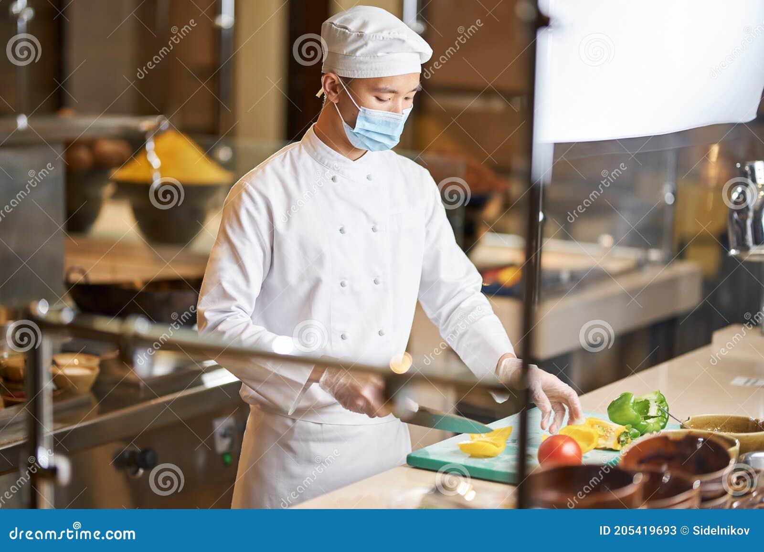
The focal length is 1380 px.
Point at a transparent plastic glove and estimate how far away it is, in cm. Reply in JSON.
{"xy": [543, 393], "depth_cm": 258.9}
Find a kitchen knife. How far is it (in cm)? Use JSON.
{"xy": [439, 420], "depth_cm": 250.5}
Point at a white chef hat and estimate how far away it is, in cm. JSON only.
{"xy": [370, 44], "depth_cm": 269.3}
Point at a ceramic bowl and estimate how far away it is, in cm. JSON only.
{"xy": [585, 487], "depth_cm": 226.4}
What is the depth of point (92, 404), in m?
3.155
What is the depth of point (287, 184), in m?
2.798
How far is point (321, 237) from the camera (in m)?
2.785
